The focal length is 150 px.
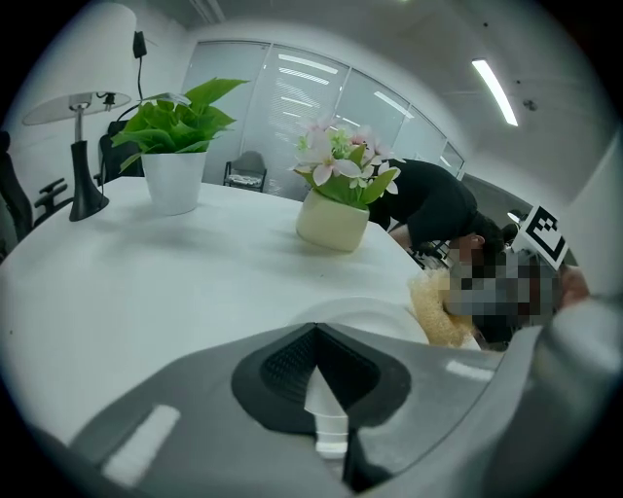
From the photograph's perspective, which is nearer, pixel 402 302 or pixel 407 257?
pixel 402 302

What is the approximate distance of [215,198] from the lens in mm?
265

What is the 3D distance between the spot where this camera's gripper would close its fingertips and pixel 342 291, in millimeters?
66

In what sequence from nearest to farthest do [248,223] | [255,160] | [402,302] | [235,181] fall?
[402,302], [248,223], [235,181], [255,160]

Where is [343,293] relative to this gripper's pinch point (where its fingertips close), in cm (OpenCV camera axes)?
(2.8, -0.2, 5.9)

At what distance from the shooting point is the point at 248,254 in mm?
171

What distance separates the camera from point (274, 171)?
6.206 ft

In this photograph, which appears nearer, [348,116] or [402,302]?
[402,302]

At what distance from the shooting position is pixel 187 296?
0.10 metres

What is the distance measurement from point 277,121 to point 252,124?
33.3 centimetres

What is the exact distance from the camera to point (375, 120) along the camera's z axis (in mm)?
1627

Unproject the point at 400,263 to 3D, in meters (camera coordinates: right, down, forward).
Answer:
(0.189, 0.028, 0.291)

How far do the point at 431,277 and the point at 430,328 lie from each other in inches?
2.43

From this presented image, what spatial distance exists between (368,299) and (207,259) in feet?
0.60

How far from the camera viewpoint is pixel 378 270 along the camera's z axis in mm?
234

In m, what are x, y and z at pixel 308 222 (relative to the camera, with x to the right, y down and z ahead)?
(-0.008, -0.044, 0.226)

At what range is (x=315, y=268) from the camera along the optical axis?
0.623 feet

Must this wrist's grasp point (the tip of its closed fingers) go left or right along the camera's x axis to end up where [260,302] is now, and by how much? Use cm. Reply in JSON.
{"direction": "left", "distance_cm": 5.6}

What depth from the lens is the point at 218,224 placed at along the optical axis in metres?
0.20

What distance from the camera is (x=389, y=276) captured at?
230 millimetres

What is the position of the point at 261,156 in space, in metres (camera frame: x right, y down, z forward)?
(-0.679, -1.237, 1.677)

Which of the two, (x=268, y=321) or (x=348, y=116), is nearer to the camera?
(x=268, y=321)

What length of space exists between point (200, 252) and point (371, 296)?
21.7 cm

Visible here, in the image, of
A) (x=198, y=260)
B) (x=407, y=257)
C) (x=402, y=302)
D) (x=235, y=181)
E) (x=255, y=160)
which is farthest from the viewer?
(x=255, y=160)

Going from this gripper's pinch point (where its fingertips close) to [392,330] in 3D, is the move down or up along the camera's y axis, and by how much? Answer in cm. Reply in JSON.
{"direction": "down", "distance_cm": 3.3}

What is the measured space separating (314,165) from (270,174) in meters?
2.09

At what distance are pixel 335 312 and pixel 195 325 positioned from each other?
11.9 centimetres
